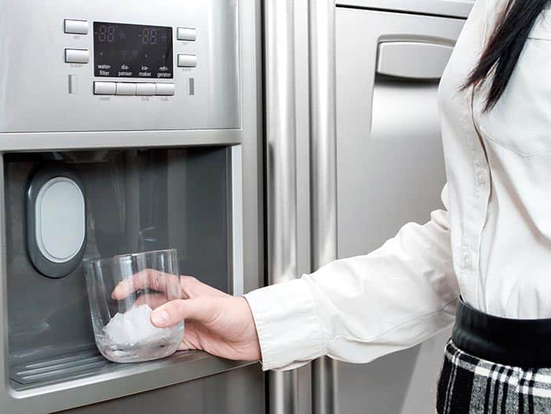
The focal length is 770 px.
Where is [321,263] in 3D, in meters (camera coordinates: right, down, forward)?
(0.06, 0.07, 1.02)

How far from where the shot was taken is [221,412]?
98 cm

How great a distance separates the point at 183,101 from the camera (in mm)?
894

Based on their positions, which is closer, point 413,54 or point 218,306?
point 218,306

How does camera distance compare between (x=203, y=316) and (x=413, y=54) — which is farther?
(x=413, y=54)

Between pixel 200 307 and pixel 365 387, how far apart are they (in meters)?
0.34

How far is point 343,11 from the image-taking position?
1033 mm

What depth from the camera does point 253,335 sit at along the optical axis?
95cm

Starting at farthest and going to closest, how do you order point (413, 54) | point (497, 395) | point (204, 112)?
1. point (413, 54)
2. point (204, 112)
3. point (497, 395)

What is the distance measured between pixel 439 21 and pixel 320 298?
0.49 m

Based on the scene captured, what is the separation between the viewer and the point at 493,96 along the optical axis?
770mm

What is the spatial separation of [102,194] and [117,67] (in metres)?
0.16

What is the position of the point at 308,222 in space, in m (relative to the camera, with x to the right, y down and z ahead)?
(0.04, 0.02, 1.02)

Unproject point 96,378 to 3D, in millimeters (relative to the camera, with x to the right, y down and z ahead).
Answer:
(-194, 186, 838)

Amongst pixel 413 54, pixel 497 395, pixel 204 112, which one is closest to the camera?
pixel 497 395

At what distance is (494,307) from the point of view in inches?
31.1

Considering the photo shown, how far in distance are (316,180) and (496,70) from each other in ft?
1.02

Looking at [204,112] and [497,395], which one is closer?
[497,395]

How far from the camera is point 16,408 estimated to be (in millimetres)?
784

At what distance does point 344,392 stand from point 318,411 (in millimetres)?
58

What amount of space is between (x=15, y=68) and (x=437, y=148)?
0.66 m

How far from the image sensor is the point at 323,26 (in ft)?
3.25

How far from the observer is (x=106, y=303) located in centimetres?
88
